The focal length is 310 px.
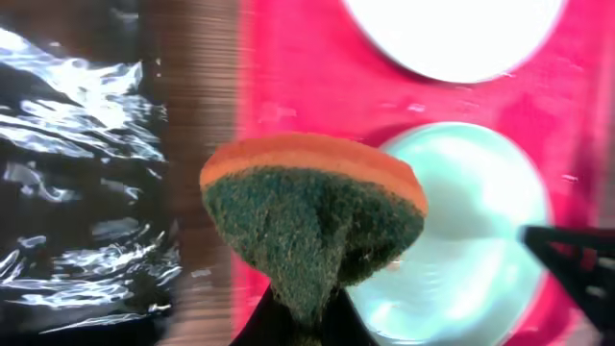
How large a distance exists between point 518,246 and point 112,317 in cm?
30.0

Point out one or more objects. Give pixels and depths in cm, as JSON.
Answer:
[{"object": "sponge", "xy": [312, 216], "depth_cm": 7.1}]

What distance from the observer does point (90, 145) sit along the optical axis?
0.173m

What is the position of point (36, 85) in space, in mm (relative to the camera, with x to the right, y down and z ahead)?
(-145, -47, 164)

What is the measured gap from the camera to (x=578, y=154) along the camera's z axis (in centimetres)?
27.2

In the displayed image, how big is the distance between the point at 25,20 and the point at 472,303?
345mm

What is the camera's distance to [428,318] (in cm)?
24.2

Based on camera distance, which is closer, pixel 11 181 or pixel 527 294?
pixel 11 181

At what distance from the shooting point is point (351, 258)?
7.6 centimetres

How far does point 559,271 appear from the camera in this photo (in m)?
0.224

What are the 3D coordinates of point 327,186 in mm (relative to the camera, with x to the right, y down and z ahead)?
(4, 3, 70)

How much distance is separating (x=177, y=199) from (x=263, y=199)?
13.6cm

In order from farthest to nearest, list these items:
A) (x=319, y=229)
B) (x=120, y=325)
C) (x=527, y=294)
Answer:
1. (x=527, y=294)
2. (x=120, y=325)
3. (x=319, y=229)

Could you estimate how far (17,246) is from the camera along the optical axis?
0.168 meters

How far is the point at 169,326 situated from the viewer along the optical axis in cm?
19.5

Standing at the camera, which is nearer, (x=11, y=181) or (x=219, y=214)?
(x=219, y=214)

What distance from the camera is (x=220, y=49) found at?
189mm
